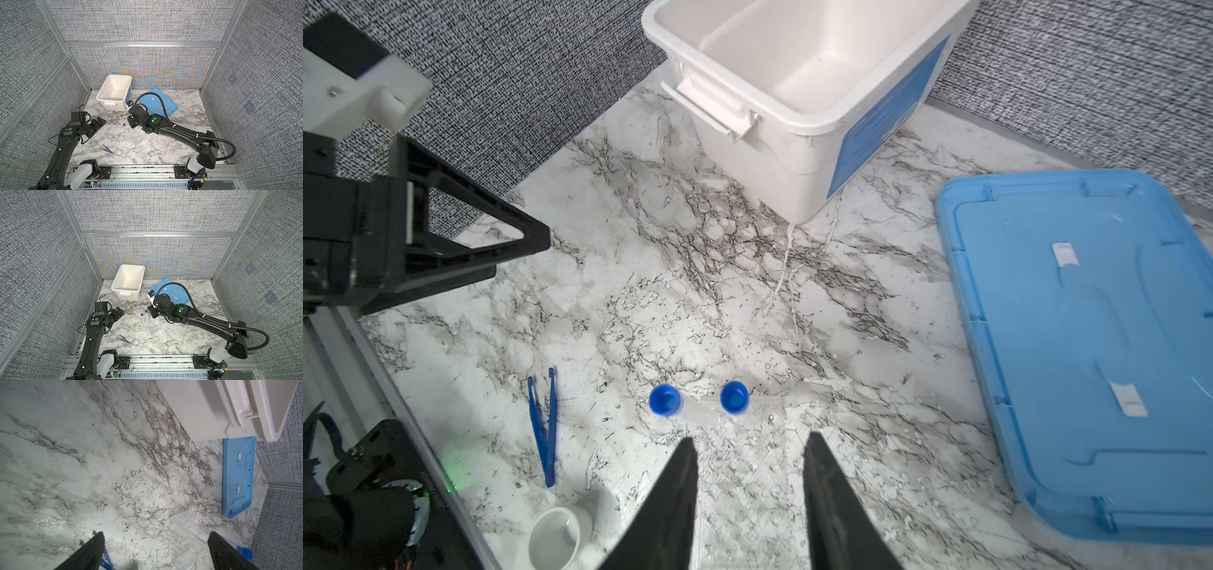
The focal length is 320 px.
Question: How far are the gripper fingertips from the small round whitish dish located at column 556, row 536 (cm)? Tell me briefly.
Answer: Looks like 29.0 cm.

